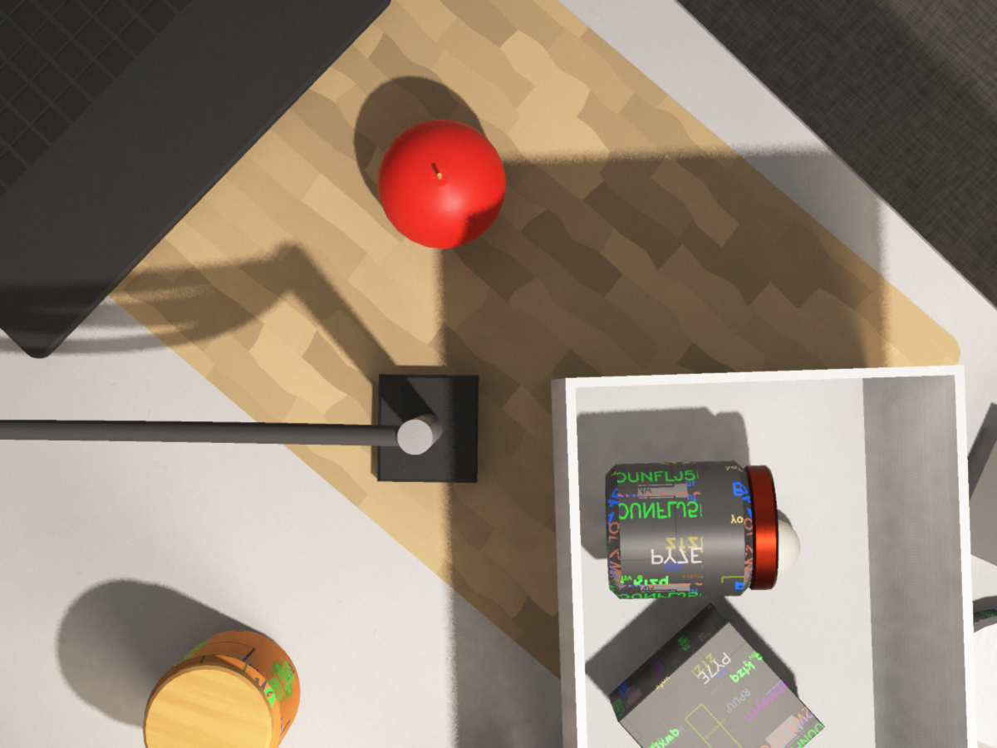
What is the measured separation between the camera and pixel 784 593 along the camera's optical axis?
108.3cm

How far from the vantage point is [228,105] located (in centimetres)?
107.5

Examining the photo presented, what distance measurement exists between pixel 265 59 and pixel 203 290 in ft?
0.489

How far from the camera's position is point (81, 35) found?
1.074 meters

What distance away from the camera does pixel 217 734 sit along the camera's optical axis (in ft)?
3.149

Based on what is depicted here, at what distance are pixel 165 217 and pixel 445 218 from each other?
0.184 metres

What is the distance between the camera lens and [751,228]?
108.7cm

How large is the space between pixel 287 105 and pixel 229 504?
0.251 m

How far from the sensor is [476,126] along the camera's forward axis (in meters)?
1.087

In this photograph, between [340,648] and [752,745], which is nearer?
[752,745]

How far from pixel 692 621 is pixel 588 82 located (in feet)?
1.126

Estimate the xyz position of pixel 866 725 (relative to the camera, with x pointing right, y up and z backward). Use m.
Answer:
(0.230, -0.220, -1.082)

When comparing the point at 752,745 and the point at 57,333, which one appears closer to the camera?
the point at 752,745

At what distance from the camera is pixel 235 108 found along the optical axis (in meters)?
1.075

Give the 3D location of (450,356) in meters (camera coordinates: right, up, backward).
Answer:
(-0.030, 0.011, -1.086)

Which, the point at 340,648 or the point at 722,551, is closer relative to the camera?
the point at 722,551

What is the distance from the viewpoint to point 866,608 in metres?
1.083
